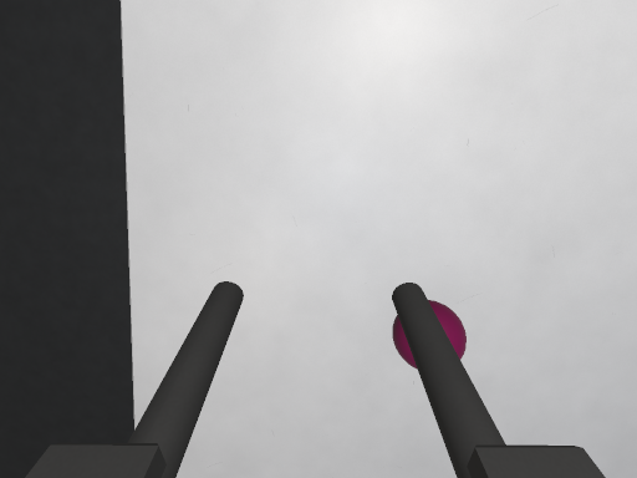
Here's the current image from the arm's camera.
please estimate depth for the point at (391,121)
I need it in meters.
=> It's 0.171 m away.
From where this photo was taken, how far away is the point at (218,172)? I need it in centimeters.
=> About 18.0 cm.
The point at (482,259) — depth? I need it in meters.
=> It's roughly 0.188 m from the lens.
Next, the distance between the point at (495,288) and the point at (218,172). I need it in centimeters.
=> Looks like 19.8 cm.
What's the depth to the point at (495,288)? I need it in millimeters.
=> Estimated at 193 mm.
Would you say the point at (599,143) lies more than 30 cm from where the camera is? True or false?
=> false
